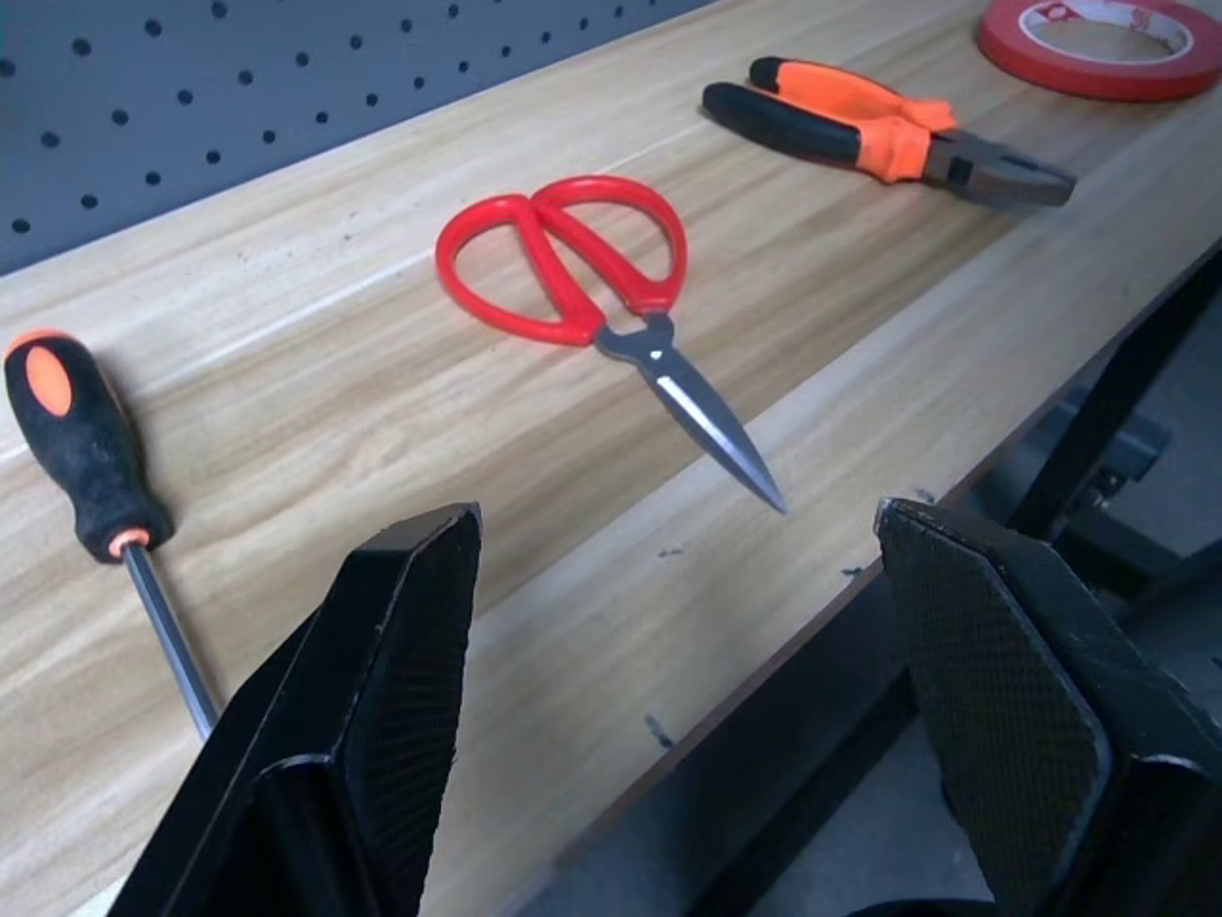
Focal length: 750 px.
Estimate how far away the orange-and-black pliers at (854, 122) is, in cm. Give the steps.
Real span ≈ 15.3 cm
Opposite edges: (717, 84), (1073, 184)
Span in the image = √((1073 − 717)² + (184 − 84)²) = 370 px
Depth = focal length × real span ÷ span in the image = 750 × 15.3 ÷ 370 = 31.0 cm
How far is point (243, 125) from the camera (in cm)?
32.1
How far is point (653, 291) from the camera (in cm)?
25.6
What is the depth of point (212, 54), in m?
0.298
